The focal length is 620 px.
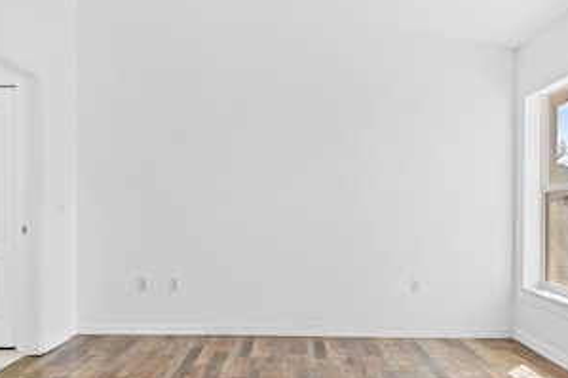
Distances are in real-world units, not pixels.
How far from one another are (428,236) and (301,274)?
3.86 feet

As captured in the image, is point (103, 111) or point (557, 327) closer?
point (557, 327)

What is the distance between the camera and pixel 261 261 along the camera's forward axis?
18.0 ft

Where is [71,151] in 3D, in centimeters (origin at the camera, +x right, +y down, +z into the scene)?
(-185, -32, 540)

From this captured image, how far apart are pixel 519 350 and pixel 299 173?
7.69 feet

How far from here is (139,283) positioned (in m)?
5.47

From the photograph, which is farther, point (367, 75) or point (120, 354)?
point (367, 75)

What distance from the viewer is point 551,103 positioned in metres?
5.17

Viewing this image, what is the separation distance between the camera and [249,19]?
5.62 metres

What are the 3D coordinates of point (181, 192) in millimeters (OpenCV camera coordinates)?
(-917, 42, 5523)

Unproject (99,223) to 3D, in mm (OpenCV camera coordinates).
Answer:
(-1650, 313, 5512)

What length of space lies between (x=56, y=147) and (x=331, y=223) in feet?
7.92

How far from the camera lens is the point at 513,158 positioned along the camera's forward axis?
548 centimetres

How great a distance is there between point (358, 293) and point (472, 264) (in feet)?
3.40

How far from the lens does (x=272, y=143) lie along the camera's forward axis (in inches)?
219

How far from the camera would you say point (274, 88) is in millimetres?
5591

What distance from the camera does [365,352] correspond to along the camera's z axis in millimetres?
4822

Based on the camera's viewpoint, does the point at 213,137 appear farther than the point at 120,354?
Yes

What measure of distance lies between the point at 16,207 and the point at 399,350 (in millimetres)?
3248

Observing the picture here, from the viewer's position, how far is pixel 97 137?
5548 mm

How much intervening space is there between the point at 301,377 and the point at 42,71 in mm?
3010
